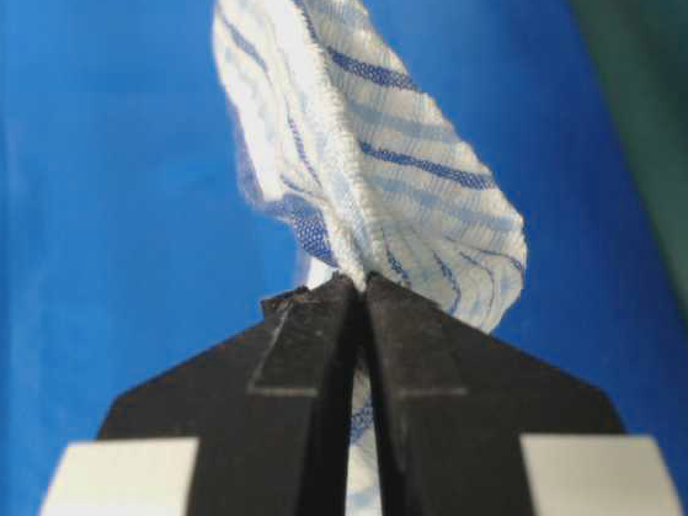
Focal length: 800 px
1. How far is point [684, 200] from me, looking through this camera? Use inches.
Around 20.4in
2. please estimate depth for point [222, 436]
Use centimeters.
Around 7.9cm
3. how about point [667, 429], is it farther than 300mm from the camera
Yes
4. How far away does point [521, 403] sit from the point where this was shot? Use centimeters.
Around 8.5cm
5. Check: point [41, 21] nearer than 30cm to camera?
No
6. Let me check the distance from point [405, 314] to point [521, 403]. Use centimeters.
Around 4.0cm
